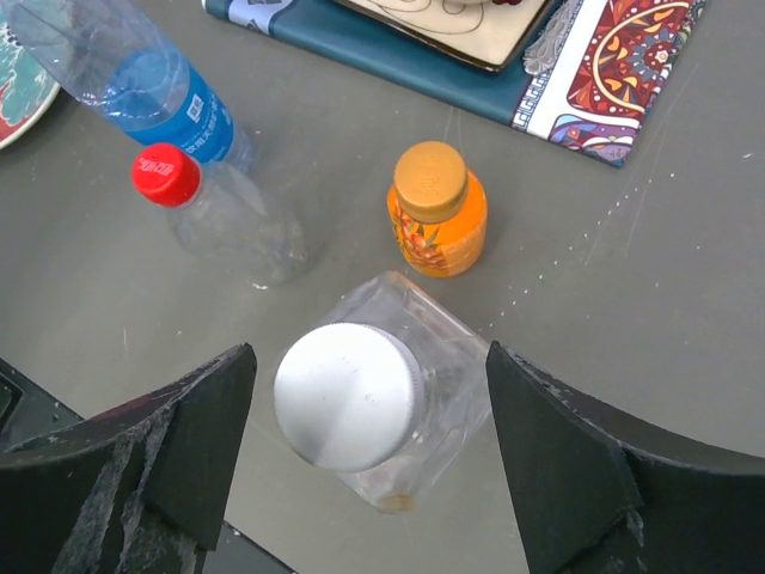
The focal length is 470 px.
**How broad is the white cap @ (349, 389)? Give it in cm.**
4.0 cm

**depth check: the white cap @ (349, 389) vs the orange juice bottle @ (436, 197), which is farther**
the orange juice bottle

